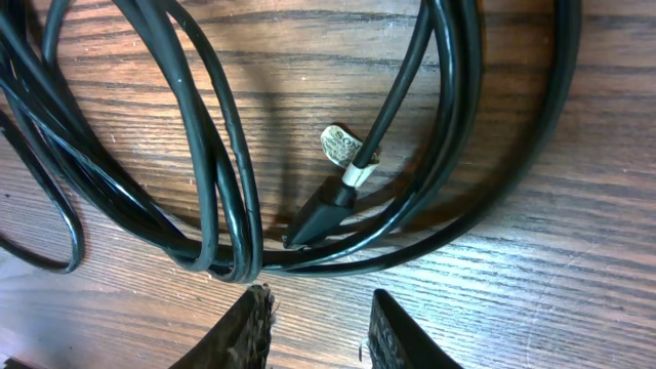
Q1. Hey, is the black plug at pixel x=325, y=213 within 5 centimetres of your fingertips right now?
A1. yes

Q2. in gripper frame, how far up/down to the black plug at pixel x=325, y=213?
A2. 2.3 centimetres up

